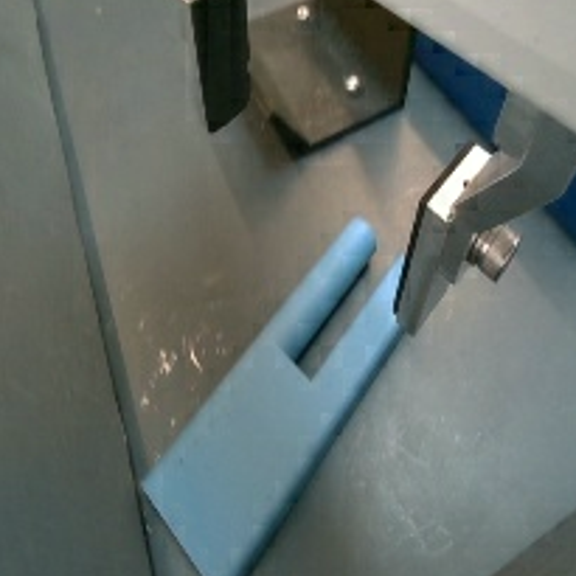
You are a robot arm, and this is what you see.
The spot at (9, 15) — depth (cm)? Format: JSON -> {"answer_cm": 33}
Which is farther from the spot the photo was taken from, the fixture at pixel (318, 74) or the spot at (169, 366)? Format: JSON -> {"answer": "fixture at pixel (318, 74)"}
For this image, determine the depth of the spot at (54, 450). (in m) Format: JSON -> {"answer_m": 0.18}
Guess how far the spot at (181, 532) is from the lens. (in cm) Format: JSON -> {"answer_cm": 18}
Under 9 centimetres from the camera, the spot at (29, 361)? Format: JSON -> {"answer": false}
